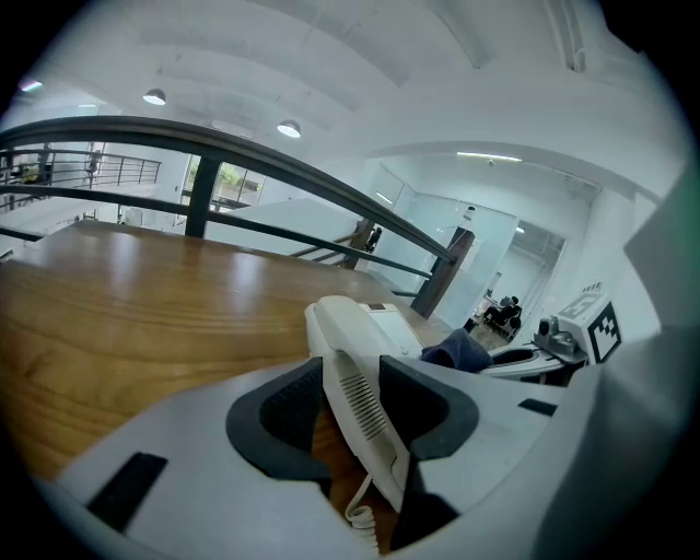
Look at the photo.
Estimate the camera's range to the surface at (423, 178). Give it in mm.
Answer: around 4111 mm
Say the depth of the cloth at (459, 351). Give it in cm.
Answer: around 15.1 cm
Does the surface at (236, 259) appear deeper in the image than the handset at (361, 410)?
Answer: yep
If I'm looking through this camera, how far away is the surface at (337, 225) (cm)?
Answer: around 240.2 cm
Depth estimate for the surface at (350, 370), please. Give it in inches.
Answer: around 5.3 in
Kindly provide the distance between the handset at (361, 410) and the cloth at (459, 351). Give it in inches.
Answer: around 4.7 in
